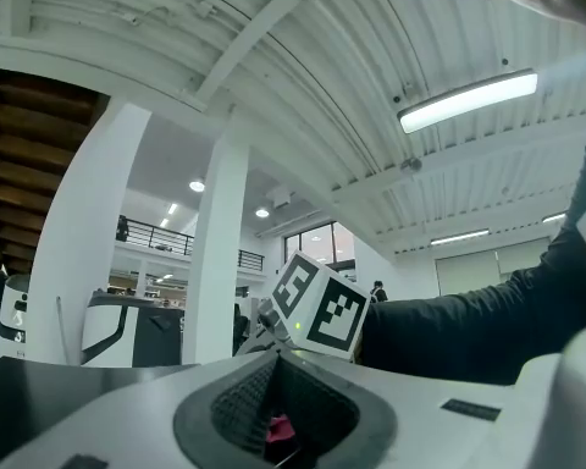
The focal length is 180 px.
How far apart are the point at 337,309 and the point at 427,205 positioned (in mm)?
3583

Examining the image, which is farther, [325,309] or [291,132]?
[291,132]

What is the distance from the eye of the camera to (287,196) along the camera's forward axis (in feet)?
20.223

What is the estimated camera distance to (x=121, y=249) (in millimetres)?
4236

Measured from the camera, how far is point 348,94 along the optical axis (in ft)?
4.478

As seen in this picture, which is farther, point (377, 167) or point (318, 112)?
point (377, 167)

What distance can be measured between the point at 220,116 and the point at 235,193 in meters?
0.740

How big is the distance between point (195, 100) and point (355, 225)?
2.726m

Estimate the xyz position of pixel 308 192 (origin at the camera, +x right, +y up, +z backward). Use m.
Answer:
(0.188, 0.516, -2.256)

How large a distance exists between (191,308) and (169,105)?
1.460m

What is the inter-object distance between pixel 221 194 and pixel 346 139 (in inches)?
55.67

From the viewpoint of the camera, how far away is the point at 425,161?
6.114ft

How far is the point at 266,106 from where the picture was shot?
1479 mm

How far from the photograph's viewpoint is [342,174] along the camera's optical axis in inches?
91.34

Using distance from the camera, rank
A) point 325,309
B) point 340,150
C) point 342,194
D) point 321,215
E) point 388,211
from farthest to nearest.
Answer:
point 321,215 > point 388,211 > point 342,194 > point 340,150 > point 325,309

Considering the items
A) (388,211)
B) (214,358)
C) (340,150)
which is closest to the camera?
(214,358)

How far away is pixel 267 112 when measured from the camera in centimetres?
153.7

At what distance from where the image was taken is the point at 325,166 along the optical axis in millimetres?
2211

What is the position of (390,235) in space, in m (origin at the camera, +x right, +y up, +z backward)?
(2.095, 0.021, -3.811)

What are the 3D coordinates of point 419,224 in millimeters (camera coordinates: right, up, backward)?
(2578, 263, -3455)

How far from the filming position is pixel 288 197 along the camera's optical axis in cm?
614.9

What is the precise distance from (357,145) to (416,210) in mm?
1948

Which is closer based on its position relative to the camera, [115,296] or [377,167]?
[115,296]
